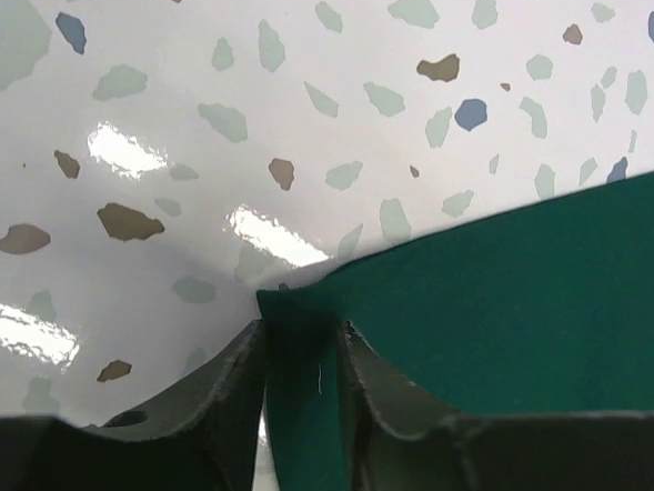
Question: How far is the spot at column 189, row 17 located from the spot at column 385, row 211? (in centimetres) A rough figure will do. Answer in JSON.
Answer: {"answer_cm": 9}

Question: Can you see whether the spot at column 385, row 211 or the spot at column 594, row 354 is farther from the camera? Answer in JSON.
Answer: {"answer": "spot at column 594, row 354"}

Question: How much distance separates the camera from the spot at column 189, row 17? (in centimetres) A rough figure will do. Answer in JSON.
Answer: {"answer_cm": 14}

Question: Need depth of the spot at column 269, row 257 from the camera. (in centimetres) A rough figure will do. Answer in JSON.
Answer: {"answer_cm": 15}

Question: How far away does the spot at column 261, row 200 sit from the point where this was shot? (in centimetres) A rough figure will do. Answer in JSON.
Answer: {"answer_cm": 15}

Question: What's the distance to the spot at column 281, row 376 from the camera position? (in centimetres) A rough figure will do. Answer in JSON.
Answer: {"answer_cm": 15}

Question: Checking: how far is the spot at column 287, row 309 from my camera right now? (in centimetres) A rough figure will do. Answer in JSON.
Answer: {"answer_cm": 15}

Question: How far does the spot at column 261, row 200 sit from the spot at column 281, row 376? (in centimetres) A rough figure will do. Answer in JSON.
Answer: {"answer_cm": 6}

